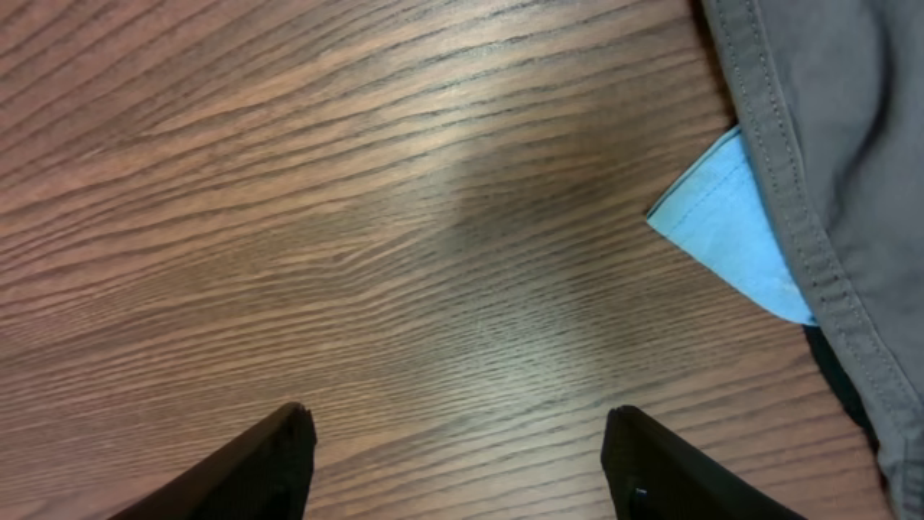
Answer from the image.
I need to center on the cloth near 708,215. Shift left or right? I'm going with right.
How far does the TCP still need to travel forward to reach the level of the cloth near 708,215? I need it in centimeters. About 8.9 cm, forward only.
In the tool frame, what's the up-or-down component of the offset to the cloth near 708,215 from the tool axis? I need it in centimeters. About 1.5 cm up.
